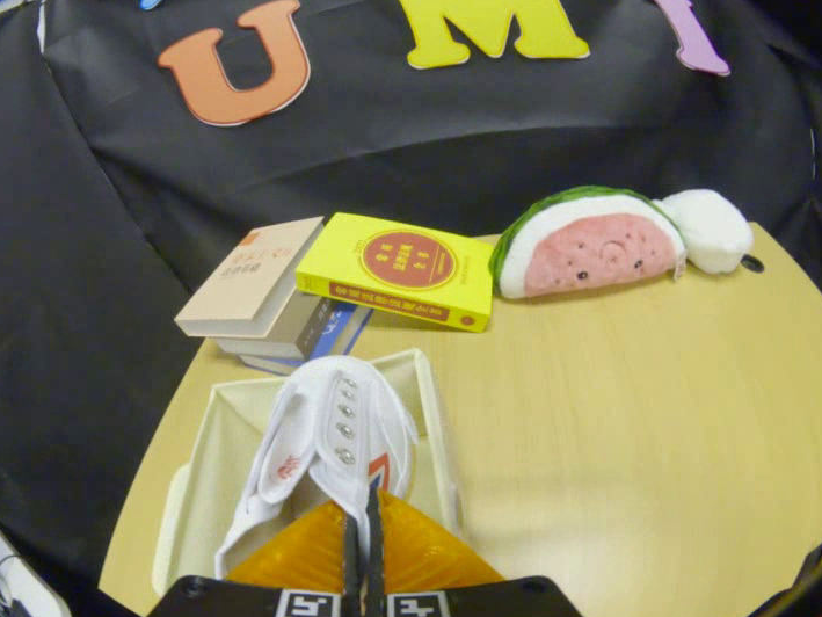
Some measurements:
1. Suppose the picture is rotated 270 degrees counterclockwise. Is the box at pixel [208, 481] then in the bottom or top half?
top
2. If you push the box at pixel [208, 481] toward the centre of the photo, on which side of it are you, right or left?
left
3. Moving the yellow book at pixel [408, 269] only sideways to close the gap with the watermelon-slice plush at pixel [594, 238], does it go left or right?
right
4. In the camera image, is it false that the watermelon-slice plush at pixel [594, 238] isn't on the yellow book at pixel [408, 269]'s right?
yes
